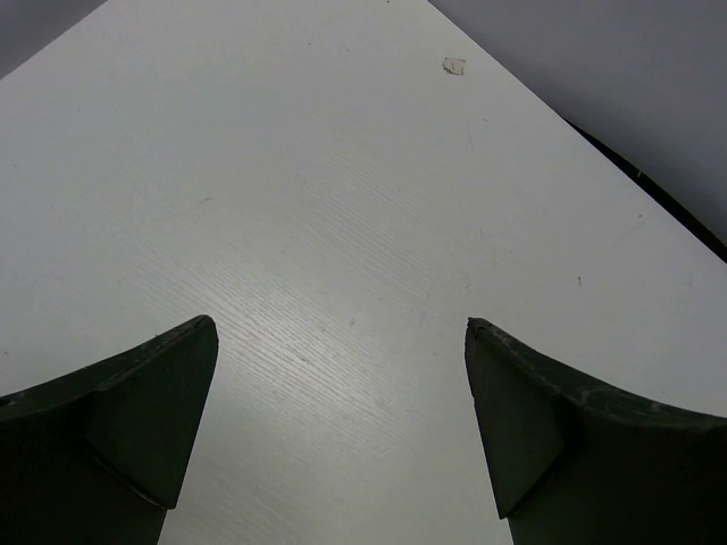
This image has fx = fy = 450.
Please report the distance between the lens and the spot at pixel (106, 128).
[A] 9.6 cm
[B] 18.1 cm
[C] 34.2 cm
Answer: C
Depth estimate for the spot at pixel (169, 270), please.
[A] 33.2 cm
[B] 50.7 cm
[C] 77.3 cm
[D] 117.9 cm
Answer: A
Next, the distance between the spot at pixel (169, 270) and the spot at pixel (106, 128).
[A] 12.3 cm
[B] 52.9 cm
[C] 20.0 cm
[D] 32.5 cm
Answer: A
Please tell me the depth of the spot at pixel (286, 215) as seen from the camera.
[A] 11.8 cm
[B] 37.4 cm
[C] 66.6 cm
[D] 21.0 cm
Answer: B
Which is nearer to the camera, would you say: the spot at pixel (224, 44) or the spot at pixel (181, 337)?
[A] the spot at pixel (181, 337)
[B] the spot at pixel (224, 44)
Answer: A
From where this photo was taken, how far away is the spot at pixel (73, 95)?
[A] 16.9 cm
[B] 68.0 cm
[C] 33.9 cm
[D] 136.3 cm
Answer: C
